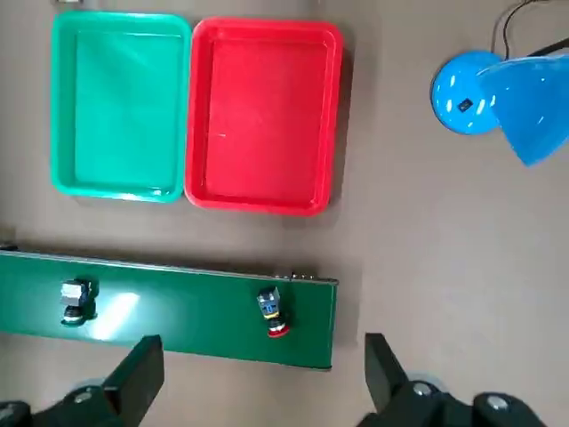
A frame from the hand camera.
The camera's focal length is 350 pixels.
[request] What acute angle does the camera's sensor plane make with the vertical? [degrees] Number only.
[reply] 83
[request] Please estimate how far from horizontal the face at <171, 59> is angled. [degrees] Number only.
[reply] 1
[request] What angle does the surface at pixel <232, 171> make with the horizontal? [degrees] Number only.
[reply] 0
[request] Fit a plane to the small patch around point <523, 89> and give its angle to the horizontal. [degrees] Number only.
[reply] 19
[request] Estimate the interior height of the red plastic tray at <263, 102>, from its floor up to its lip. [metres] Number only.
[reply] 0.028
